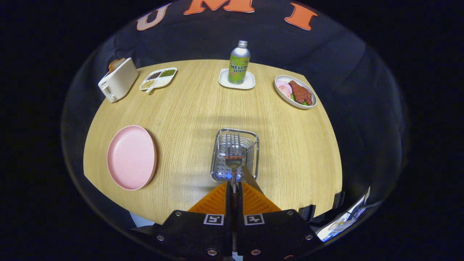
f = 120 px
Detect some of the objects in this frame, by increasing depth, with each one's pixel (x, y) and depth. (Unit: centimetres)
- metal wire basket: [220, 173], 24.3 cm
- green soda bottle: [240, 56], 27.4 cm
- white divided dish: [160, 82], 36.1 cm
- brown meat: [301, 94], 38.8 cm
- white divided dish: [249, 83], 40.7 cm

